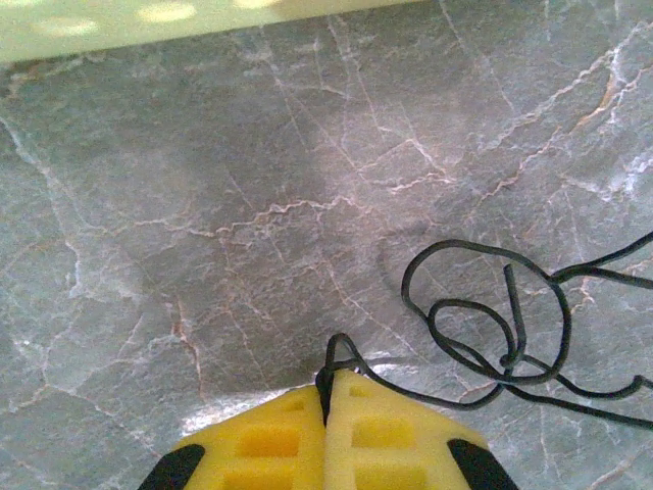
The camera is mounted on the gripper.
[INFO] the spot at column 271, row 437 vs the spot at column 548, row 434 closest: spot at column 271, row 437
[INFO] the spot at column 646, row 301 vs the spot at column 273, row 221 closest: spot at column 273, row 221
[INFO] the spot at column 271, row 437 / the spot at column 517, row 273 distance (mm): 76
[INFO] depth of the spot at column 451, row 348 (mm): 108
